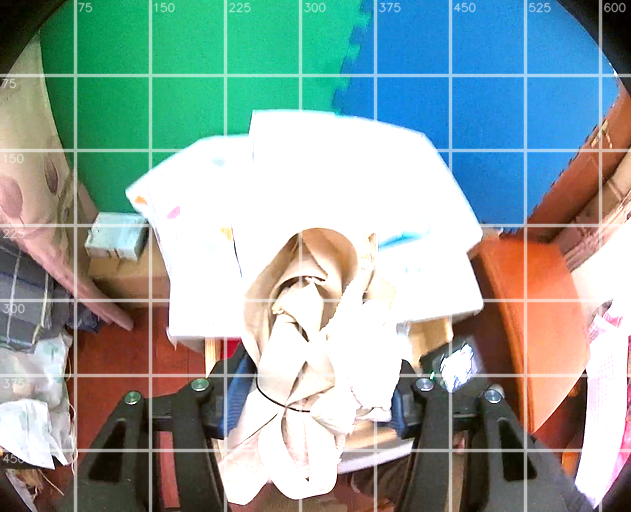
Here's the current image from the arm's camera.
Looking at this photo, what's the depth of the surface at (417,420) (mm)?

62 millimetres

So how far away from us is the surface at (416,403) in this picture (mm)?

68 millimetres

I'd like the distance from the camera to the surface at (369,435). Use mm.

336 millimetres

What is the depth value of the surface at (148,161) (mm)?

429 millimetres

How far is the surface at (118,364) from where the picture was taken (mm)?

562 millimetres

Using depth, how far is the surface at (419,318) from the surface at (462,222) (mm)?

149 millimetres

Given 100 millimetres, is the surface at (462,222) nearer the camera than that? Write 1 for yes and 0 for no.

0

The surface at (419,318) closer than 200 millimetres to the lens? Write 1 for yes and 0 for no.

0

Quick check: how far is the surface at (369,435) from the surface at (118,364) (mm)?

769 millimetres

